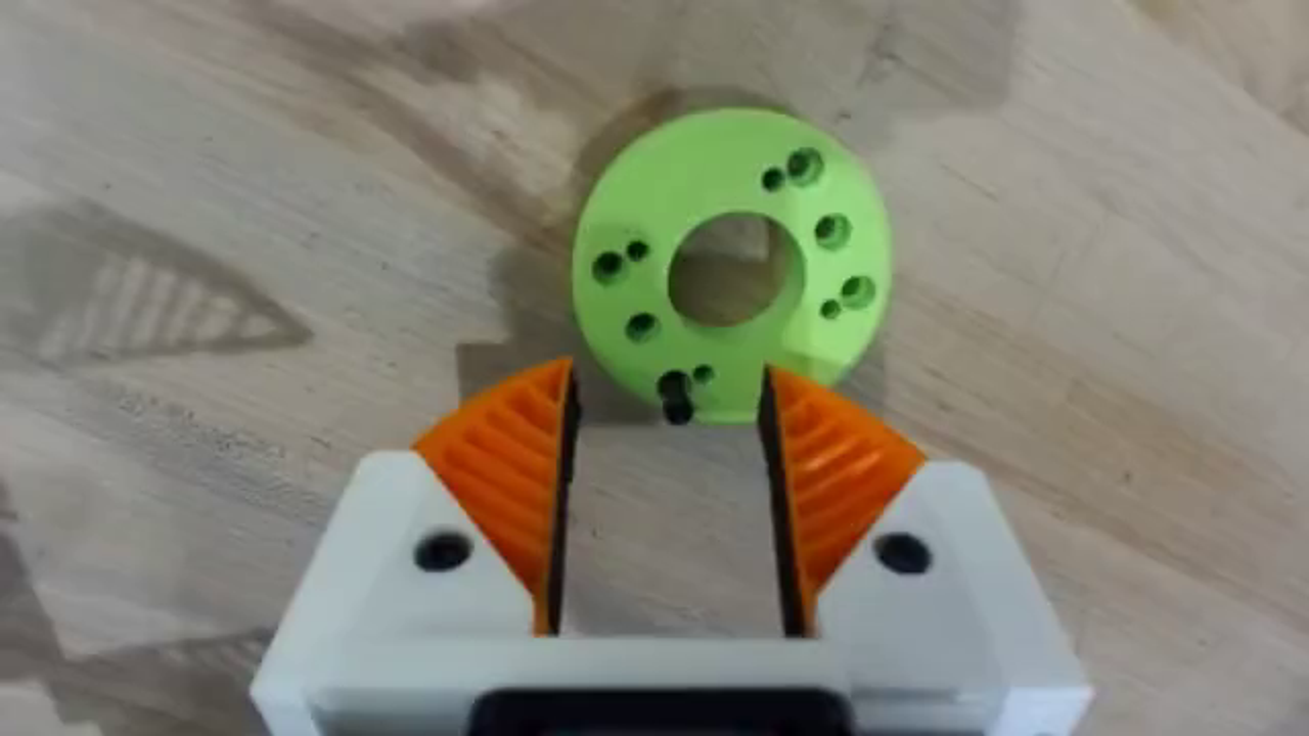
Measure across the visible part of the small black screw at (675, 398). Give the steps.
Real size: about 1.5 cm
Edge pixels: (671, 372), (680, 424)
Size in pixels = sqrt((680 - 671)^2 + (424 - 372)^2) = 53 px
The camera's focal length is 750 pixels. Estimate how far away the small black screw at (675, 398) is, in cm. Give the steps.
Distance = focal length * real size / size in pixels = 750 * 1.5 / 53 = 21.2 cm
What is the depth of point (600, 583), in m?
0.251
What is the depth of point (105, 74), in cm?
18.8
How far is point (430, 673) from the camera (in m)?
0.097
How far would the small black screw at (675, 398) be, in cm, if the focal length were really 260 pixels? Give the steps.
Distance = focal length * real size / size in pixels = 260 * 1.5 / 53 = 7.4 cm
